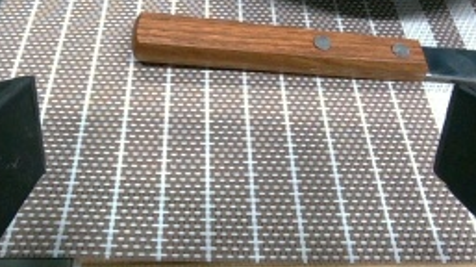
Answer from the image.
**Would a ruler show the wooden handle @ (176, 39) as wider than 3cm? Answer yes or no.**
no

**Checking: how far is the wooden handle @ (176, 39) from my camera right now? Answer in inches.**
The wooden handle @ (176, 39) sits about 5.0in away.

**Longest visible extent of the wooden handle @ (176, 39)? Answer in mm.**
That's around 96mm.

